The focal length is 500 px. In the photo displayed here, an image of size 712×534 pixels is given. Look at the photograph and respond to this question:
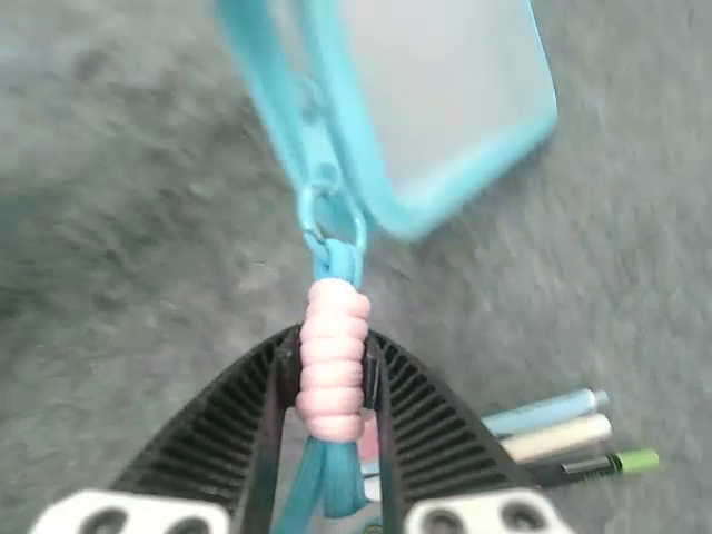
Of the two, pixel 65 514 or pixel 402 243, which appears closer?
pixel 65 514

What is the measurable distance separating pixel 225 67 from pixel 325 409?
0.196 metres

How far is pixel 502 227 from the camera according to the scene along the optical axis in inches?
10.92

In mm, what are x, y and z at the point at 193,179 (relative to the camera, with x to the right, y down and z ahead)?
(-82, -41, 236)

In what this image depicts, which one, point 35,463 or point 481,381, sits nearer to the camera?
point 35,463

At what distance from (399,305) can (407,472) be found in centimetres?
17.0

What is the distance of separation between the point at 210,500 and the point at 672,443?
0.968 feet

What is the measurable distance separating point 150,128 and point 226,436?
188 millimetres

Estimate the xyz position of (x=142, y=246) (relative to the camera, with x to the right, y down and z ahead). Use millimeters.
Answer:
(-101, -9, 226)

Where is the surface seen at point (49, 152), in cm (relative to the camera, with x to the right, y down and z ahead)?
(-14.0, -5.1, 22.2)

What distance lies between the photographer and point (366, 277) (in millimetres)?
252

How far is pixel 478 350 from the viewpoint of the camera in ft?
0.862

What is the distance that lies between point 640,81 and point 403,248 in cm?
20.0

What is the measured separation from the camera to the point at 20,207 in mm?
215

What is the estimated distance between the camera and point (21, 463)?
202mm

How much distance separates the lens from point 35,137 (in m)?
0.221

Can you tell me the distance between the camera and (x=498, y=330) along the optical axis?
0.878ft

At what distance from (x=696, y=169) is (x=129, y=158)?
0.333 m

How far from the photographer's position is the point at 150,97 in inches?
9.33

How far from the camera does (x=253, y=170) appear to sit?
24.5 cm

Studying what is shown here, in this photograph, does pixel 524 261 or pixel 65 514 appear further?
pixel 524 261

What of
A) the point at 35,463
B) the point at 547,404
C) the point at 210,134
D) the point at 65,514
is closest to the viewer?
the point at 65,514

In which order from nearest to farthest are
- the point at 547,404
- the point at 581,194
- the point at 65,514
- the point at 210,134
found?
the point at 65,514 → the point at 210,134 → the point at 547,404 → the point at 581,194
